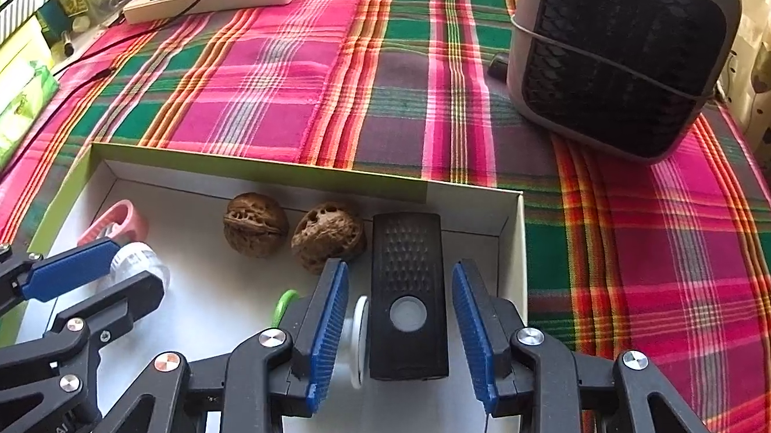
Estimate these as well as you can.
<question>Give the 3D distance separating the pink clip located at (x=120, y=224) and the round grey button located at (x=407, y=312).
Options: 8.5cm | 4.7cm | 15.6cm</question>
<answer>15.6cm</answer>
<question>How wide must the gripper open to fit around the round grey button located at (x=407, y=312) in centimetres?</question>
<answer>1.3cm</answer>
<question>Which is nearer to us in this shot, the round grey button located at (x=407, y=312) or the pink clip located at (x=120, y=224)?
Options: the pink clip | the round grey button</question>
<answer>the round grey button</answer>
